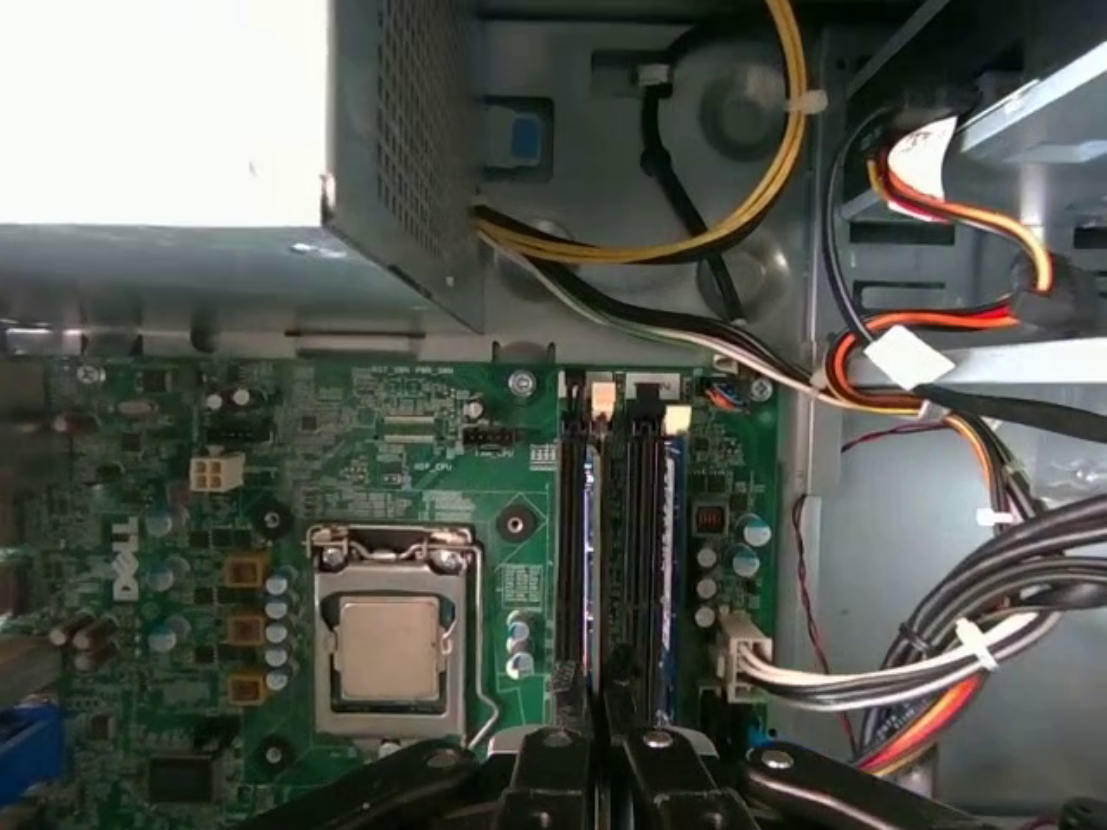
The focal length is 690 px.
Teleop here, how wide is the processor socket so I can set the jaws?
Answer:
3.3 cm
